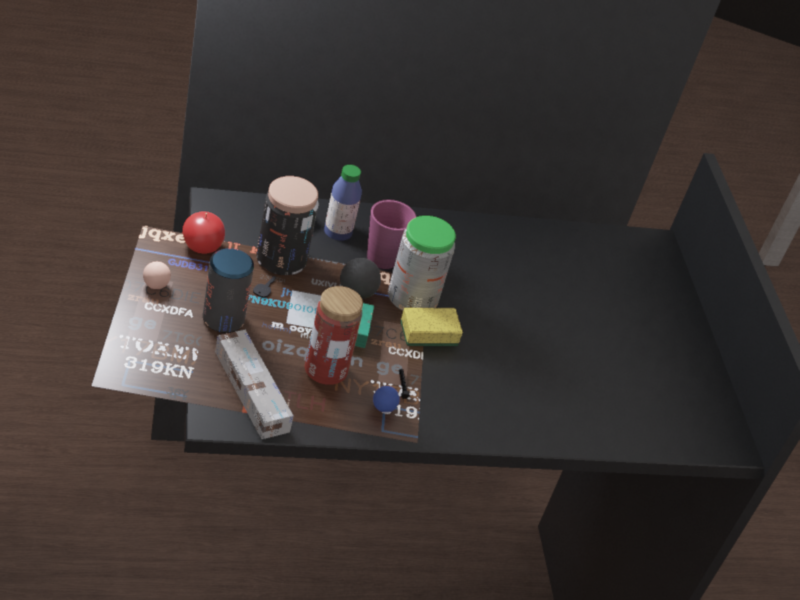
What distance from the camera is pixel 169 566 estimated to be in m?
2.780

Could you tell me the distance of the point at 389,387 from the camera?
6.355 ft

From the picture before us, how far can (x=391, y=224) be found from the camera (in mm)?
2193

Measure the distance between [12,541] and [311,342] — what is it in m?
1.154

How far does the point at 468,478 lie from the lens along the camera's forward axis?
3124 mm

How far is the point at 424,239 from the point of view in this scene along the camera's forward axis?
2031mm

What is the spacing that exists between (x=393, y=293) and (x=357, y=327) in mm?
221

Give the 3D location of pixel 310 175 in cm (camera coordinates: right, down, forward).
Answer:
(-17.3, -24.1, 252.7)

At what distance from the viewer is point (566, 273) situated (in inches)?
89.54

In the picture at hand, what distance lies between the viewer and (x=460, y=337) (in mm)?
2072

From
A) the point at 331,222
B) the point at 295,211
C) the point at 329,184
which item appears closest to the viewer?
the point at 295,211

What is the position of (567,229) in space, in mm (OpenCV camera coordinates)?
(304, -128, 2366)

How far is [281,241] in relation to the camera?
206.9cm

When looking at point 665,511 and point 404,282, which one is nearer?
point 404,282

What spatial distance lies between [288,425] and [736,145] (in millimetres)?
2962

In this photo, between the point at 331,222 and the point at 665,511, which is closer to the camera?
the point at 331,222

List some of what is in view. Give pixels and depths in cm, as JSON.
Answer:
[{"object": "jar", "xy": [334, 335], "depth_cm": 189.1}]

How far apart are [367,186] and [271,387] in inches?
30.10
